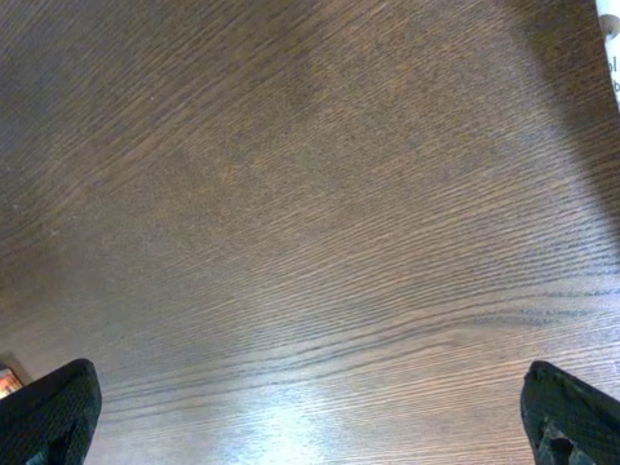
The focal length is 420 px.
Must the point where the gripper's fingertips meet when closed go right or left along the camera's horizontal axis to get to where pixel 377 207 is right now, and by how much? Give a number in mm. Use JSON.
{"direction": "right", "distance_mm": 36}

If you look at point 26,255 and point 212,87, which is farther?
point 26,255

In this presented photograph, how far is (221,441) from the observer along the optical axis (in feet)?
1.09

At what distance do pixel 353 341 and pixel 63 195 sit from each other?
0.22m

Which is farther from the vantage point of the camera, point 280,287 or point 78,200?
point 78,200

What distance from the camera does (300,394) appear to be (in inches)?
11.14

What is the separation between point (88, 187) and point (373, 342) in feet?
0.70

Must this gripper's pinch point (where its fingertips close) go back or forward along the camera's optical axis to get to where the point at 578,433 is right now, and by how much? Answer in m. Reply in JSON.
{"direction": "back", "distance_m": 0.019}

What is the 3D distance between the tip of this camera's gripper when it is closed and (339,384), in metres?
0.18

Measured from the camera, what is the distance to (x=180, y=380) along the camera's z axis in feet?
1.05

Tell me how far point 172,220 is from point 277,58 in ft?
0.40

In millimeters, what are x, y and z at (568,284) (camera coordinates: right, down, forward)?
(122, 25, 198)

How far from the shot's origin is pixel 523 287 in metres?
0.21

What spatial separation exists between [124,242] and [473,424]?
0.25m

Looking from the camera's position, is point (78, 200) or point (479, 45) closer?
point (479, 45)

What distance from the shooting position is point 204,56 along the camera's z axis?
0.22 meters

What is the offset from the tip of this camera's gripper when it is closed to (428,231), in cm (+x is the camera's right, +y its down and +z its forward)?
(6.1, -3.5, 11.7)

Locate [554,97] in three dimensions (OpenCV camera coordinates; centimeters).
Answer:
(10.1, -5.6, 17.3)

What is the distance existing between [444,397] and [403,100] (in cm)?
16.9

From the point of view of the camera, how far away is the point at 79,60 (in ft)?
0.80

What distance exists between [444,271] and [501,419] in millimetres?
96

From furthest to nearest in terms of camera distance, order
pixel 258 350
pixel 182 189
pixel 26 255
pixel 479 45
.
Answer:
pixel 26 255 → pixel 258 350 → pixel 182 189 → pixel 479 45

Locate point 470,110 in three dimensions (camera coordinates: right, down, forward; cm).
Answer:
(7.1, -5.4, 18.5)

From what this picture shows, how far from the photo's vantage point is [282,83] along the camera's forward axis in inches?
8.21

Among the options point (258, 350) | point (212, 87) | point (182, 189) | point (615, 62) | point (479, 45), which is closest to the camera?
point (615, 62)

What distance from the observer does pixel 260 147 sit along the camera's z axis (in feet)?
0.74

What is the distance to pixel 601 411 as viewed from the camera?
0.07 meters
